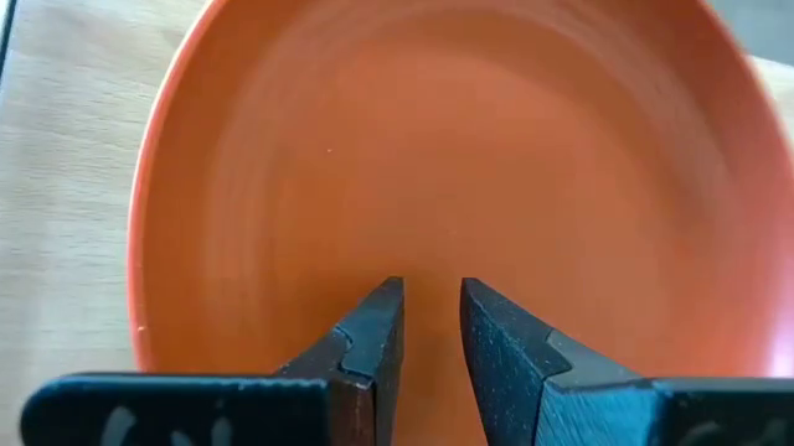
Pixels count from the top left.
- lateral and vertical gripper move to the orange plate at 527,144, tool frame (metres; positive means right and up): (0.037, 0.034)
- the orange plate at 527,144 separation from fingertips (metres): 0.072
